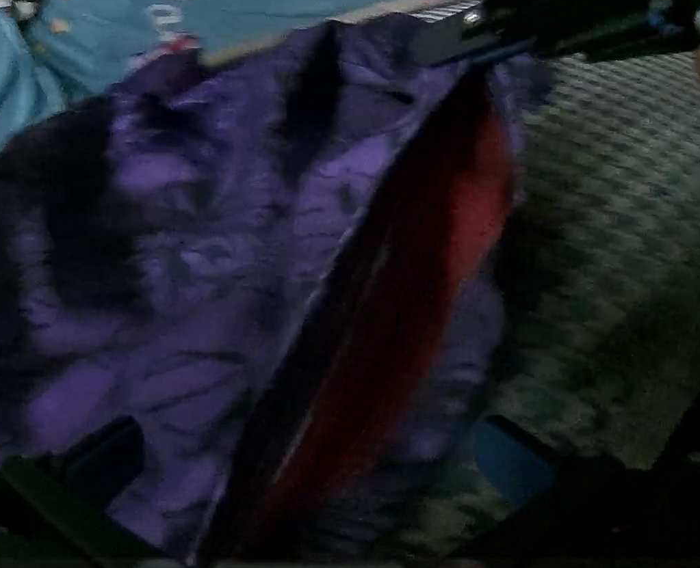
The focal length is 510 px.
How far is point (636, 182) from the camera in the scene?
0.280 m

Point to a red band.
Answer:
(462, 187)

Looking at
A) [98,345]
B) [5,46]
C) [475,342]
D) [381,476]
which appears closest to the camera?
[381,476]

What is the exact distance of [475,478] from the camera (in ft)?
0.533

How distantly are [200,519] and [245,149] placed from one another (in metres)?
0.234

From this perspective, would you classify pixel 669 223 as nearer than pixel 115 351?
No

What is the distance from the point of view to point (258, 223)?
0.885ft

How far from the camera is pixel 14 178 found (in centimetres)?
28.9

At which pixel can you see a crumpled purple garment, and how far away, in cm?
(160,255), 26.5 cm

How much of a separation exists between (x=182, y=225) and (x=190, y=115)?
0.468 feet

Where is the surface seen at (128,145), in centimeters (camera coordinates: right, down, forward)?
(-16.0, -10.3, 34.1)

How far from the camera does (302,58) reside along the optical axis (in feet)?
1.158

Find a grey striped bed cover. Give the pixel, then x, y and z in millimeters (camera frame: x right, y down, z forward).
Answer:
(625, 213), at (157, -41, 260)

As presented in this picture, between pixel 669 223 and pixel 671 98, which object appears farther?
pixel 671 98

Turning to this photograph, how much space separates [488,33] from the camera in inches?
5.58

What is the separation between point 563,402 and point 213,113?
0.332 m

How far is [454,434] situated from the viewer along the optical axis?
0.572 feet

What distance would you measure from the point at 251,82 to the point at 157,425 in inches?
11.75

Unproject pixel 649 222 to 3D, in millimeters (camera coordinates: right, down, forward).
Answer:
(171, -36, 253)

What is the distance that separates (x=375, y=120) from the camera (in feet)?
1.103
